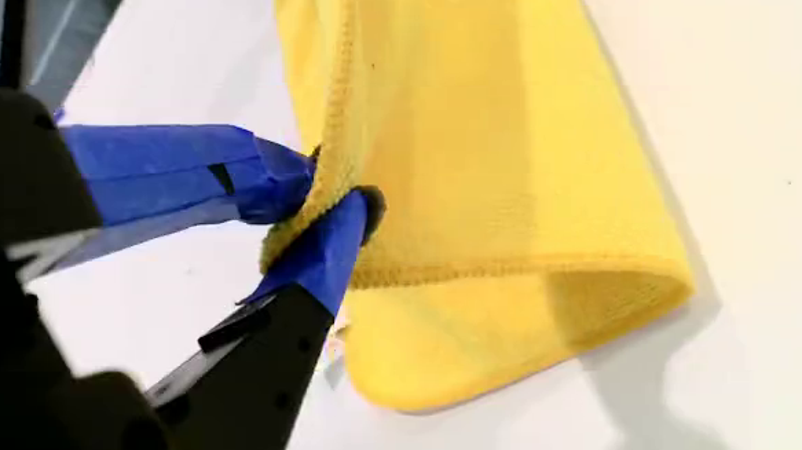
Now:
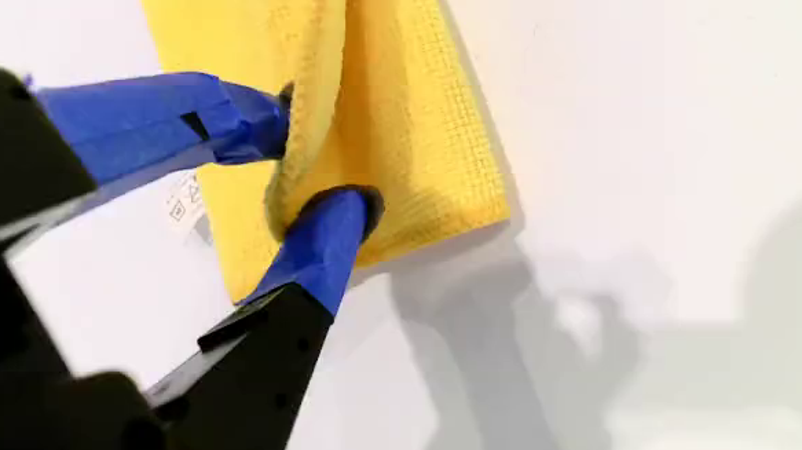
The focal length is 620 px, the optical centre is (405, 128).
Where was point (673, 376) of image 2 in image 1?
out of view
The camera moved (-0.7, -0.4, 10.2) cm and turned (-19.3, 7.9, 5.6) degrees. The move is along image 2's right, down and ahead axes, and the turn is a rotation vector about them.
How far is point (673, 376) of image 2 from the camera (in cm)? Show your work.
Same point in image 1: out of view, so can't triangulate
Depth: about 15.1 cm
